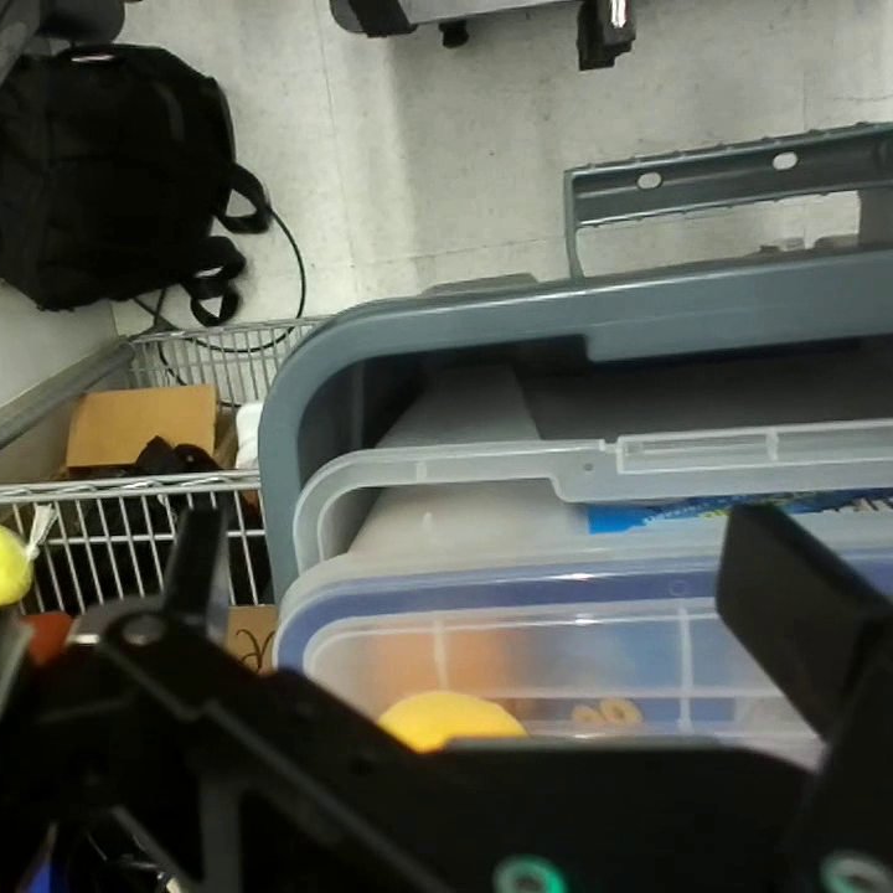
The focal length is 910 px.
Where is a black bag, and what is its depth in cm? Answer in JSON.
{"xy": [99, 138], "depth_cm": 111.1}
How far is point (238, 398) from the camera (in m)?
1.50
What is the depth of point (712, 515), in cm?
34.1
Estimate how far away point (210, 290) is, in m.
1.42
